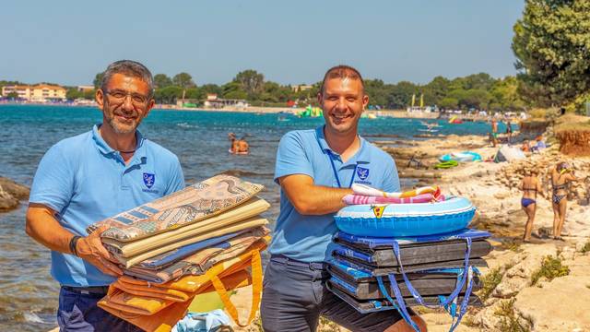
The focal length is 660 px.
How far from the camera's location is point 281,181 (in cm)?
372

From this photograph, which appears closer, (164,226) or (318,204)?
(164,226)

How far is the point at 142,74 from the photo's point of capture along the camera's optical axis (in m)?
3.32

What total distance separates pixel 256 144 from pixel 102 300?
167 feet

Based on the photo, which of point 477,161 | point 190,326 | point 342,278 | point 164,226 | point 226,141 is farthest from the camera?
point 226,141

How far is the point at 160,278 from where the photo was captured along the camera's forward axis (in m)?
2.79

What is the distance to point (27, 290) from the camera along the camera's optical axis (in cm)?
944

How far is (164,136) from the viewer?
63.5m

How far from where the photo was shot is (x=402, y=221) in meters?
3.12

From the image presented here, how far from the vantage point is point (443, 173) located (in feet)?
93.2

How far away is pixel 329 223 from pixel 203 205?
0.96m

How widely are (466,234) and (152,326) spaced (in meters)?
1.58

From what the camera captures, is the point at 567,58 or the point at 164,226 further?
the point at 567,58

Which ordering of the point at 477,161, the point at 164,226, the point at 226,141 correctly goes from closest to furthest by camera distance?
the point at 164,226 → the point at 477,161 → the point at 226,141

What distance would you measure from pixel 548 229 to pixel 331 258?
1215 centimetres

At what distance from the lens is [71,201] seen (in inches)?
126

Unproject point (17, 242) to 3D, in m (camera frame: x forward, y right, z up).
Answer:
(13.02, -5.50, -1.50)

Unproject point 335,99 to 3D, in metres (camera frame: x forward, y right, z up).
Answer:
(3.69, 0.22, 0.37)

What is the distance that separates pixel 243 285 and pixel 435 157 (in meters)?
38.2

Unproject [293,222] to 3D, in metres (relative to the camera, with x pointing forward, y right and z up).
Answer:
(3.72, -0.01, -0.32)

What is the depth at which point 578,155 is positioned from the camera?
21922mm

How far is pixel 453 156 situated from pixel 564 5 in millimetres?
9401

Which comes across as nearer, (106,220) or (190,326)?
(106,220)
